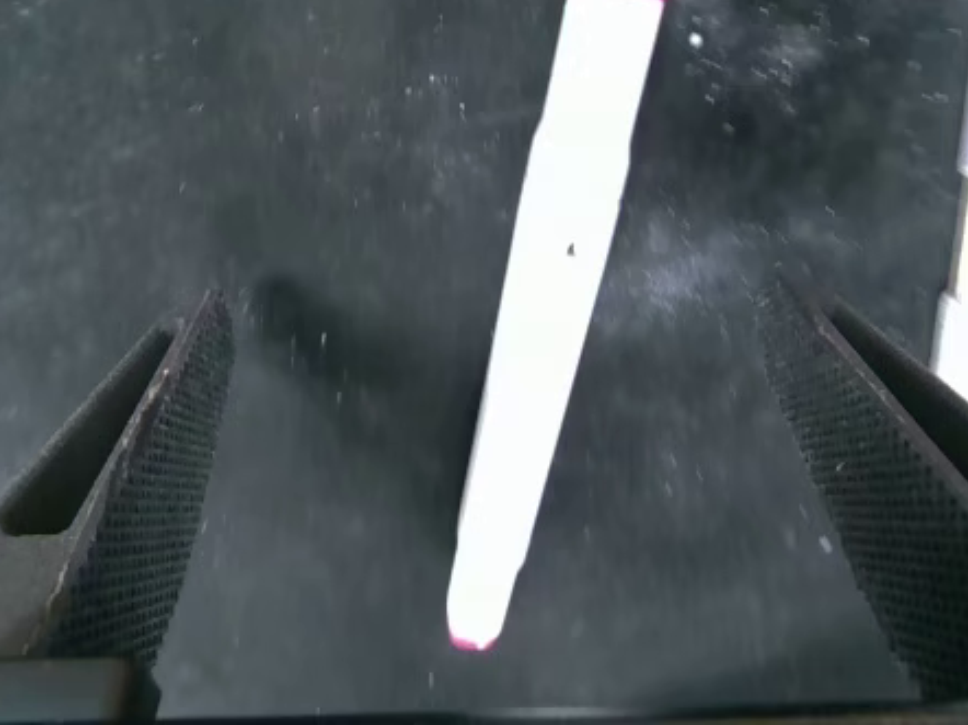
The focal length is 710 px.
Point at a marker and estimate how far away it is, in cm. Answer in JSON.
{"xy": [577, 163], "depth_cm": 11.7}
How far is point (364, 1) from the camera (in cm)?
11.7
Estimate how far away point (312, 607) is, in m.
0.184
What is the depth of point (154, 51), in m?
0.120
